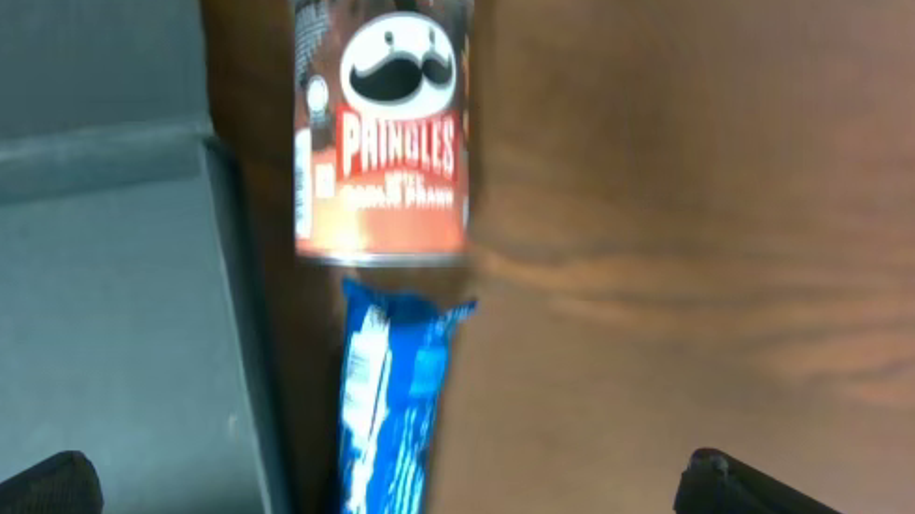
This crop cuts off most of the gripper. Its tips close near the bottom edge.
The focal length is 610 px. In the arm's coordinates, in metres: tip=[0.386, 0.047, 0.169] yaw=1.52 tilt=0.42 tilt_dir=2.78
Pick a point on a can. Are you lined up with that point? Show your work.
Can: at (381, 0)
Spot straight below the gripper: (325, 339)
Offset right in the image: about 0.014 m
Offset up in the image: about 0.122 m
Image right, in the arm's axes = (cos(yaw), sin(yaw)) = (cos(1.52), sin(1.52)) = (0.051, 0.999)
Image up, in the arm's axes = (-sin(yaw), cos(yaw)) = (-0.999, 0.051)
Move = offset right * image right + offset up * image up = 0.014 * (0.051, 0.999) + 0.122 * (-0.999, 0.051) = (-0.121, 0.020) m
New position = tip + move = (0.386, 0.047) + (-0.121, 0.020) = (0.265, 0.067) m
Distance to move = sqrt((-0.121)^2 + 0.020^2) = 0.123 m
Lined up (within 0.02 m)? 0.123 >= 0.02, so no
